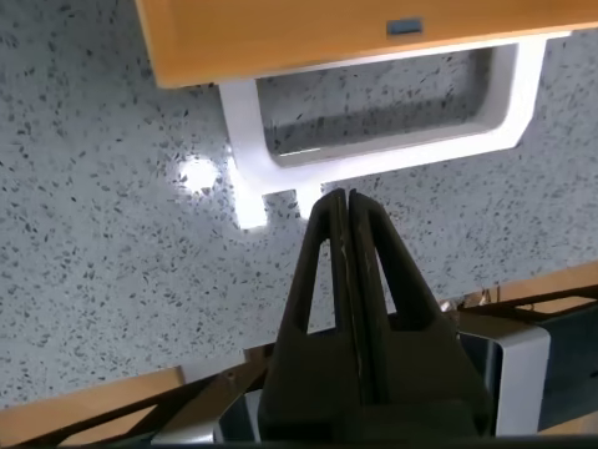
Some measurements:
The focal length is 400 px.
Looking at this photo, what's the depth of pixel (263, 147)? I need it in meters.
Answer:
~0.171 m
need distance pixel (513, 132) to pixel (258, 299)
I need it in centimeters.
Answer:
~16.7 cm
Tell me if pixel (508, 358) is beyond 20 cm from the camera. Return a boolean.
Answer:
True
